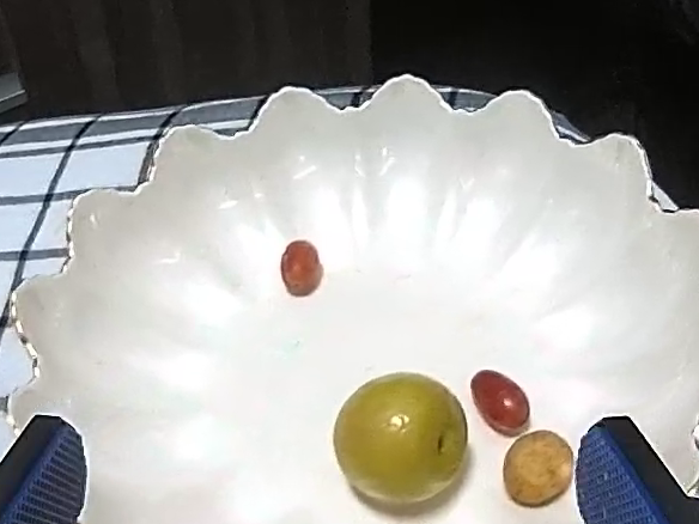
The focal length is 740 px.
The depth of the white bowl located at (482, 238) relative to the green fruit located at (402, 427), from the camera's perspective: farther.
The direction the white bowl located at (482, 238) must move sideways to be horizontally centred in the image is left.
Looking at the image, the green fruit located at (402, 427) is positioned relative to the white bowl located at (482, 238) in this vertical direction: down.
